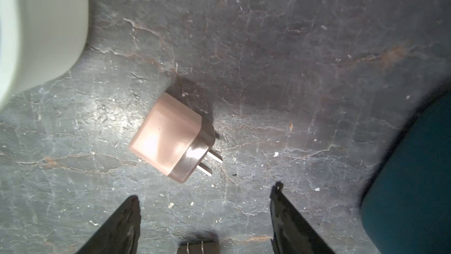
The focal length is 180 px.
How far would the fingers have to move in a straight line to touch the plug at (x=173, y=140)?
Approximately 4 centimeters.
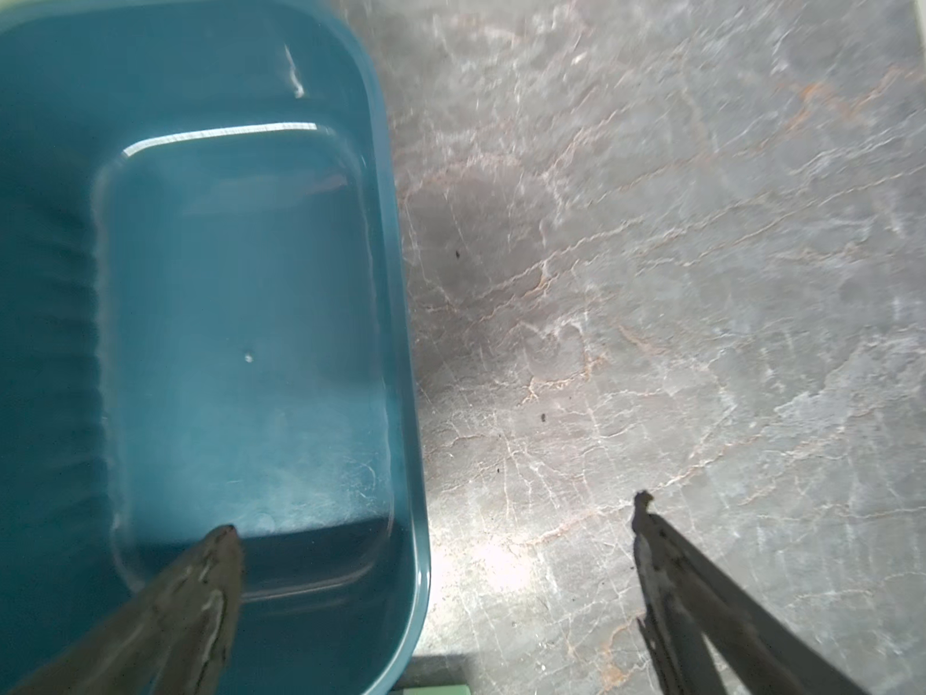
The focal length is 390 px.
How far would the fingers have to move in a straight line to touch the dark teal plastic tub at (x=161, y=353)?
Approximately 18 centimeters.
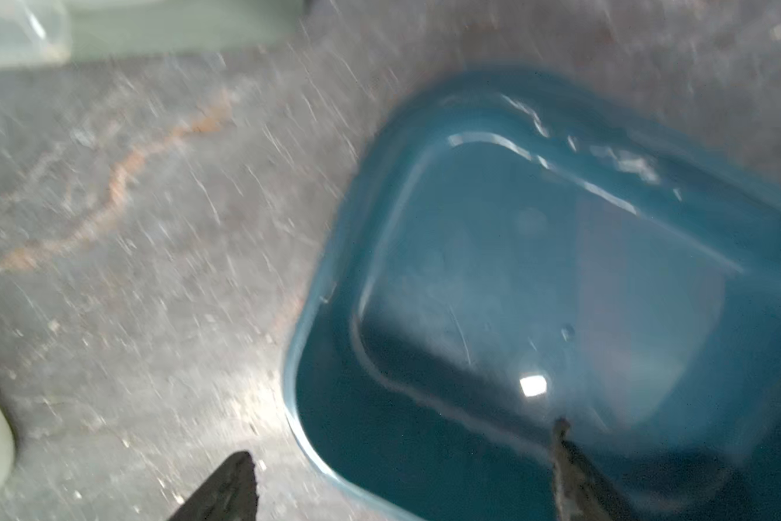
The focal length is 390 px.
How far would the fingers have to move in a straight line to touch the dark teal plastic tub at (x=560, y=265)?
Approximately 15 centimeters.
